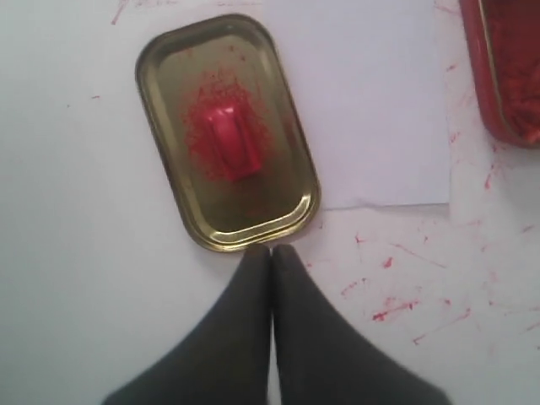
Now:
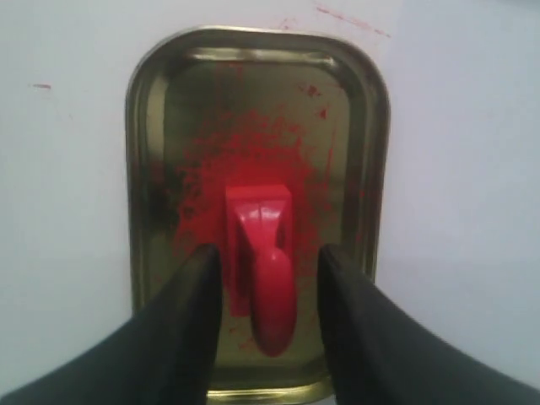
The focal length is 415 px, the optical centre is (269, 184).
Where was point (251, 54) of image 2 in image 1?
[191, 40]
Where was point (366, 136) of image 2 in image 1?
[268, 60]
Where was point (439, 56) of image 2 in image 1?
[293, 3]
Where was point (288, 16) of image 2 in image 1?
[201, 13]
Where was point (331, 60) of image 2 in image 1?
[232, 26]
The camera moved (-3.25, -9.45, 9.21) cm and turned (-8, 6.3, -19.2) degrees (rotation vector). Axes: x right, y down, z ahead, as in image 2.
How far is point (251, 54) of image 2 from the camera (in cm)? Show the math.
Same point in image 1: (191, 40)
Lens distortion: small
Corrected for the turn = (191, 40) rotated by (8, -6.3, 19.2) degrees = (204, -59)
Shift in y = -59 - 54 = -113 px
Pixels from centre = -59 - 184 = -243 px
Depth = (focal length · move down - pixels from centre · move ahead) / shift = (415 · (-9.45) - (-243) · 9.21) / (-113) = (-3921.75 - (-2238.03)) / (-113) = -1683.72 / (-113) = 14.9 cm
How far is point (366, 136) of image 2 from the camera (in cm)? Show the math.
Same point in image 1: (268, 60)
Lens distortion: small
Corrected for the turn = (268, 60) rotated by (8, -6.3, 19.2) degrees = (275, -6)
Shift in y = -6 - 136 = -142 px
Pixels from centre = -6 - 184 = -190 px
Depth = (focal length · move down - pixels from centre · move ahead) / shift = (415 · (-9.45) - (-190) · 9.21) / (-142) = (-3921.75 - (-1749.9)) / (-142) = -2171.85 / (-142) = 15.3 cm
